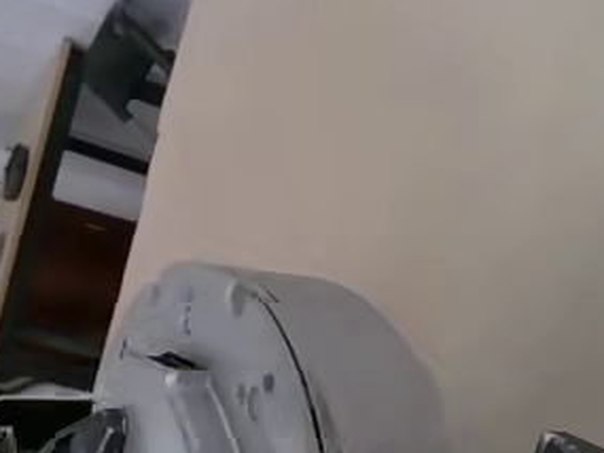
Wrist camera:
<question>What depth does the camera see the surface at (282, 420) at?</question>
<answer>103mm</answer>
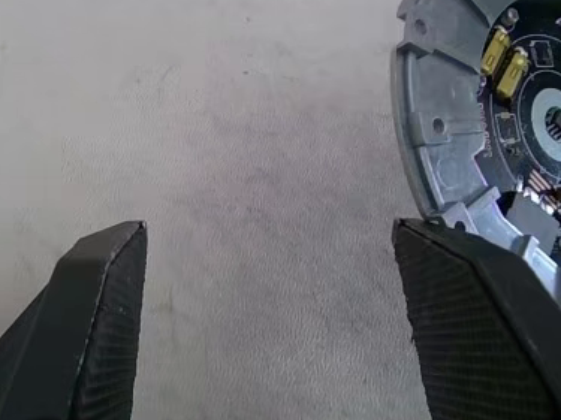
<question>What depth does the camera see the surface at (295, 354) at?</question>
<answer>152mm</answer>
